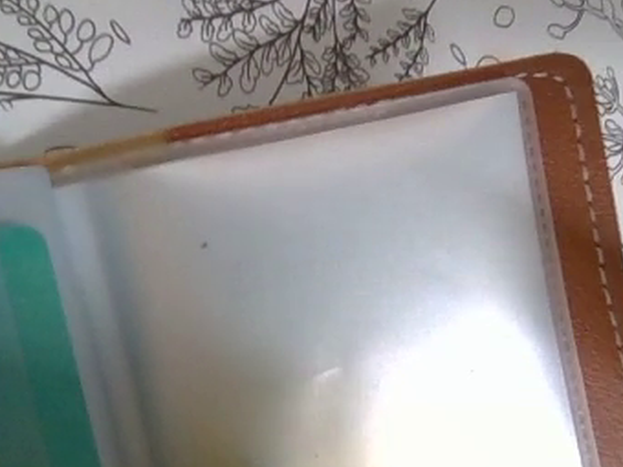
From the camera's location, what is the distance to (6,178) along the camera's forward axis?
8.1 centimetres

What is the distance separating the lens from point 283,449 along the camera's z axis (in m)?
0.10

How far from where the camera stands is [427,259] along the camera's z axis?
10.1 centimetres

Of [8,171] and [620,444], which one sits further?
[620,444]

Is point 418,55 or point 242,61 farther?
point 418,55

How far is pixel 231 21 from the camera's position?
11.5 cm

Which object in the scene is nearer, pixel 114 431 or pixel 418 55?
pixel 114 431

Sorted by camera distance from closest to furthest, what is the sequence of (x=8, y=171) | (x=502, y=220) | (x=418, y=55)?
(x=8, y=171)
(x=502, y=220)
(x=418, y=55)

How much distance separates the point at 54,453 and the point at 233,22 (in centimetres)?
7.1

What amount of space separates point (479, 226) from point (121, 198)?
49 mm

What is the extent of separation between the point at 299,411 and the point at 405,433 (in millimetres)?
16

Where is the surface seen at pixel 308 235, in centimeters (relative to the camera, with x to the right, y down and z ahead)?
(0.0, 0.0, 9.7)

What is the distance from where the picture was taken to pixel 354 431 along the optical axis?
99mm

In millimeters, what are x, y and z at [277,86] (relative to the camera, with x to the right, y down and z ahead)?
(-6, -24, 119)

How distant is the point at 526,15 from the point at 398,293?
0.08m

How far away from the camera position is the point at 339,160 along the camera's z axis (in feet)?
0.32

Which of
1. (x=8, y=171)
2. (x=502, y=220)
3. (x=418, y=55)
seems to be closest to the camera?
(x=8, y=171)

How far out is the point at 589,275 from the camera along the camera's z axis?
4.12 inches

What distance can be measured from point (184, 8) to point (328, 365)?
0.192 feet

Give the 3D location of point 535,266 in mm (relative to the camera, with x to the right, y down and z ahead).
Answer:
(32, 5, 104)

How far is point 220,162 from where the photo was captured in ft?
0.31

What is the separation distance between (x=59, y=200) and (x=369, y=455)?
54 mm

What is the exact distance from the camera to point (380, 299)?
0.326 ft
